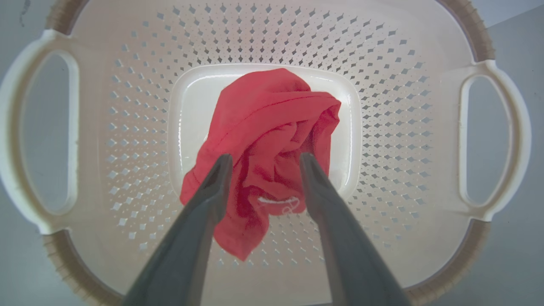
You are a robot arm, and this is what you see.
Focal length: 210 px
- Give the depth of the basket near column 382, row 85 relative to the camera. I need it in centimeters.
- The camera is 24.8 centimeters from the basket near column 382, row 85.
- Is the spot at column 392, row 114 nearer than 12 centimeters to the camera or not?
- No
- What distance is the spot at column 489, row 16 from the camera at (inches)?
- Its depth is about 9.5 inches.
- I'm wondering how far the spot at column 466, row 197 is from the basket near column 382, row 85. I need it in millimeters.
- I get 145 millimeters.
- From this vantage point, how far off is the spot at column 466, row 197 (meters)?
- 0.165 meters from the camera.
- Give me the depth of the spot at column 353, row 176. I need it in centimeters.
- Around 29.4 centimeters.
